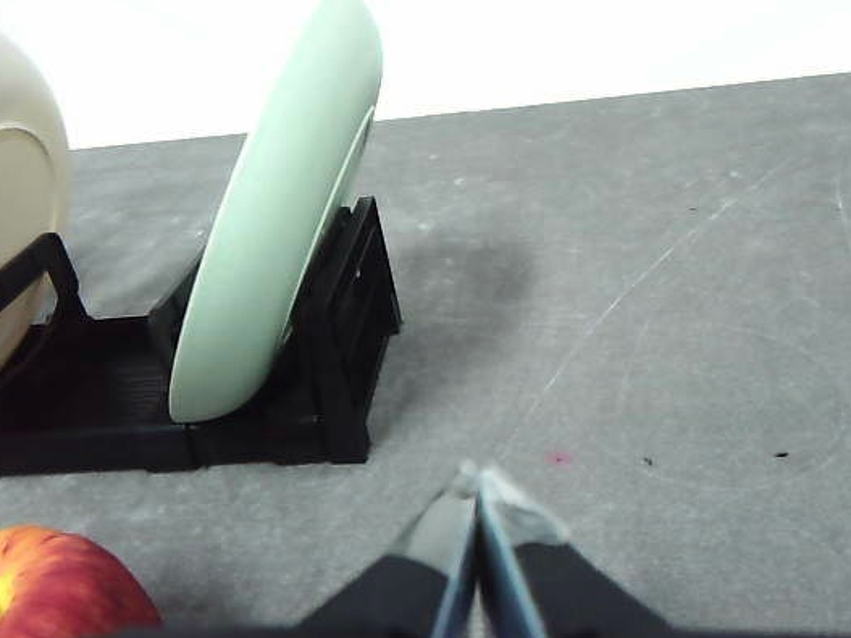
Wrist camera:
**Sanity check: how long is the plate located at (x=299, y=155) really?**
0.170 m

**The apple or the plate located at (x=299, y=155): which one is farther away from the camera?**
the plate

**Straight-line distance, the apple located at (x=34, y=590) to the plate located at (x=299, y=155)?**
0.146 m

